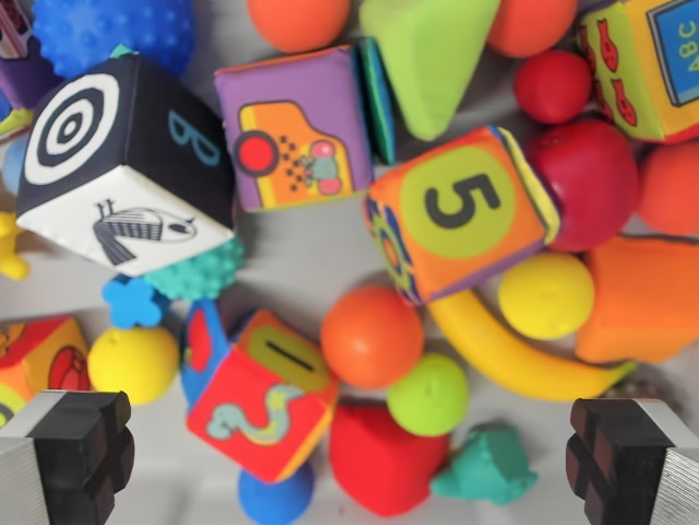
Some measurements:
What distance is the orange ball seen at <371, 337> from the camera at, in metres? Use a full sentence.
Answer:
Measured from the camera, the orange ball seen at <371, 337> is 0.360 m away.
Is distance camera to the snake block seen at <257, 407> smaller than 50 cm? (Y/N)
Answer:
Y
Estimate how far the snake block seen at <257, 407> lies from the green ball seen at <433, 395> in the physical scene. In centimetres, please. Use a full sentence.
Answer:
The 3D distance between the green ball seen at <433, 395> and the snake block seen at <257, 407> comes to 12.1 cm.
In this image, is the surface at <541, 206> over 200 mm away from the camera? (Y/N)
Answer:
Y
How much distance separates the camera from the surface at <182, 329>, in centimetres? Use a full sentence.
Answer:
The camera is separated from the surface at <182, 329> by 42.4 cm.
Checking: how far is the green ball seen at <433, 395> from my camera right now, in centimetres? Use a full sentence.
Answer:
The estimated depth of the green ball seen at <433, 395> from the camera is 38.8 cm.
